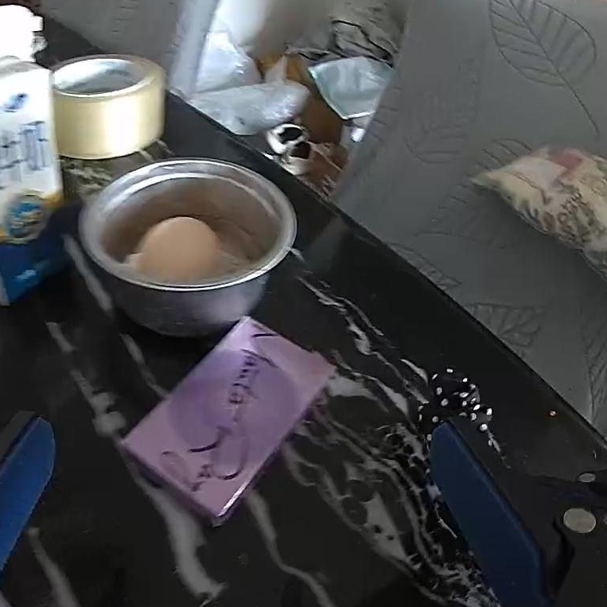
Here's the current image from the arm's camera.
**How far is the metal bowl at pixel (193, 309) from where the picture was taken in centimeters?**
21.4 centimeters

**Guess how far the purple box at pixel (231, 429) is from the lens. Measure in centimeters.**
19.5 centimeters

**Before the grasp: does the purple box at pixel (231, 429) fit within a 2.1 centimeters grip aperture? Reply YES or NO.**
NO

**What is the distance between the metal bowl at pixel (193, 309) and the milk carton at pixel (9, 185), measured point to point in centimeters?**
10.4 centimeters

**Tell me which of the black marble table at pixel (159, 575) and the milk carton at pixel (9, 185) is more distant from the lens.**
the milk carton

